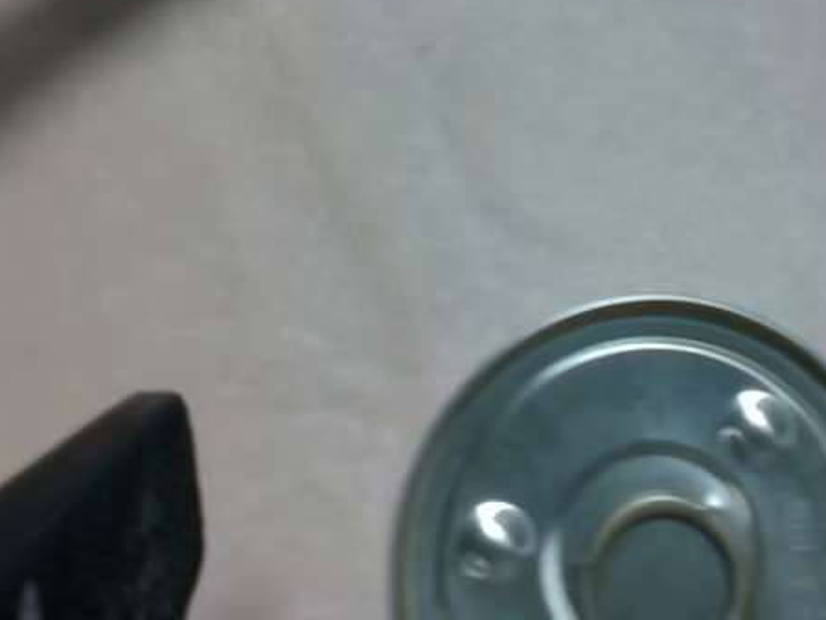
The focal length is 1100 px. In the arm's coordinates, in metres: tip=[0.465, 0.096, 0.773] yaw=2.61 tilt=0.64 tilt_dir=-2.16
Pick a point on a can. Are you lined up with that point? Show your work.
Can: at (655, 464)
Spot straight below the gripper: (610, 469)
Gap right in the image ≈ 0.005 m
Gap up in the image ≈ 0.001 m
Image right, in the arm's axes = (cos(yaw), sin(yaw)) = (cos(2.61), sin(2.61)) = (-0.862, 0.507)
Image up, in the arm's axes = (-sin(yaw), cos(yaw)) = (-0.507, -0.862)
Move = gap right × image right + gap up × image up = 0.005 × (-0.862, 0.507) + 0.001 × (-0.507, -0.862) = (-0.005, 0.002) m
Target = tip + move = (0.465, 0.096) + (-0.005, 0.002) = (0.460, 0.098) m
Distance to move = √((-0.005)² + 0.002²) = 0.005 m
Lined up (within 0.02 m)? 0.005 < 0.02, so yes
